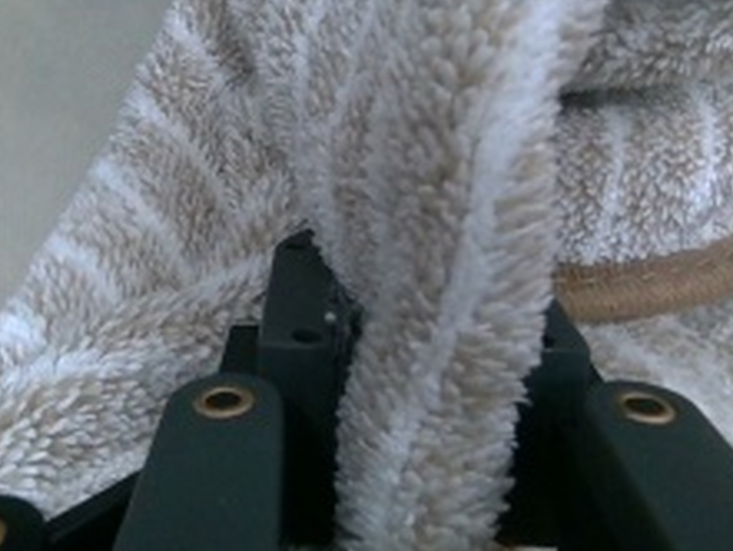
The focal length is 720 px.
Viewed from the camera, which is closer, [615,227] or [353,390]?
[353,390]

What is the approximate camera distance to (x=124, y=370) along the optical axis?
89 millimetres

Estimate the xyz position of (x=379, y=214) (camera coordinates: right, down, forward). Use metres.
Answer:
(0.001, -0.006, 0.076)

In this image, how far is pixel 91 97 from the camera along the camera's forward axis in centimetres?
13.9

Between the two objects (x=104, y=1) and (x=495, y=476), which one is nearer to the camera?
(x=495, y=476)

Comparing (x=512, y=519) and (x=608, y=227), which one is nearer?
(x=512, y=519)

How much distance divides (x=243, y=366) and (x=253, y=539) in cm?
3.0

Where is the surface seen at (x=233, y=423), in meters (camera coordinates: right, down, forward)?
(-0.013, 0.014, 0.070)

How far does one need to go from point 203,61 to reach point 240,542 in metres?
0.070

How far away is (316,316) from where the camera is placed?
0.269 feet

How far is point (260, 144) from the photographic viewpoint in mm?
99

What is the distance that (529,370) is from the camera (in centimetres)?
7.3

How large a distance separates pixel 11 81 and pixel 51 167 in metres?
0.023

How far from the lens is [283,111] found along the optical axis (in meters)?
0.091

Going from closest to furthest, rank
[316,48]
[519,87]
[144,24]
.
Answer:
[519,87] → [316,48] → [144,24]

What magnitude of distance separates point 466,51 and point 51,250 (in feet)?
0.221

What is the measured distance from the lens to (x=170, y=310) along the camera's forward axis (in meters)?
0.095

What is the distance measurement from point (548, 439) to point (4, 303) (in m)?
0.081

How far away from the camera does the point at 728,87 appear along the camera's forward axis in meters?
0.097

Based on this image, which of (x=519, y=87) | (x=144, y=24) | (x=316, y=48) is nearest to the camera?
(x=519, y=87)

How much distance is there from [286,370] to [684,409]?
1.62 inches

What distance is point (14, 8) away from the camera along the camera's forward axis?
14.6 centimetres

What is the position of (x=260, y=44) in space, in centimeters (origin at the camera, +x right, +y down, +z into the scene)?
(-1.4, -3.0, 9.3)
